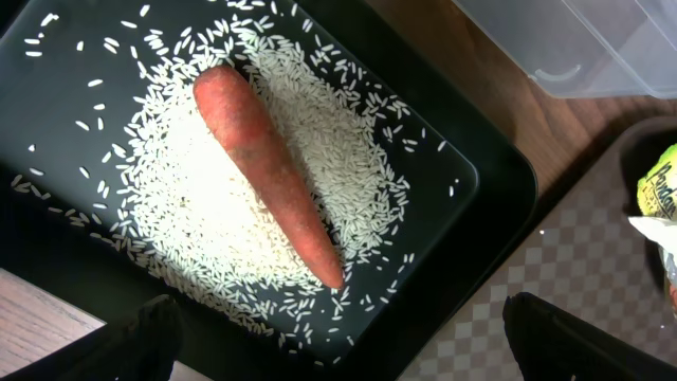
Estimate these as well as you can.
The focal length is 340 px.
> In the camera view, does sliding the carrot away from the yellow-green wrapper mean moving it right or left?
left
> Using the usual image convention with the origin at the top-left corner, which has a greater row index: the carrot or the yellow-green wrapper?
the yellow-green wrapper
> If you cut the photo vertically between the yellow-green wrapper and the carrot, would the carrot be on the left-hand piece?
yes
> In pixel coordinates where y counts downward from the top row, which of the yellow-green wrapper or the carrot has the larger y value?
the yellow-green wrapper
